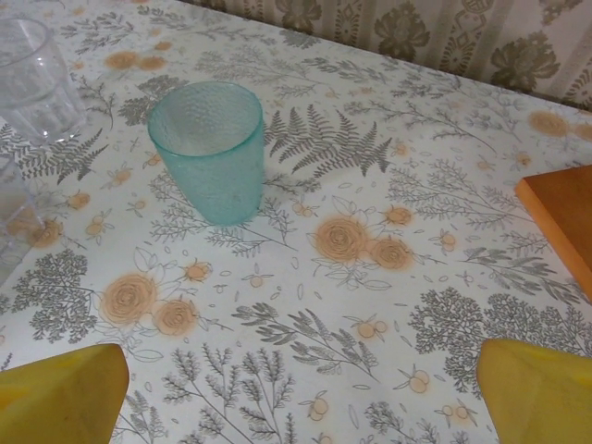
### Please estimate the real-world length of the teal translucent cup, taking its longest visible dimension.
0.104 m

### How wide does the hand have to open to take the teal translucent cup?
0.068 m

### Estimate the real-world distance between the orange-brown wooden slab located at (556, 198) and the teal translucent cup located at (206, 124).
0.295 m

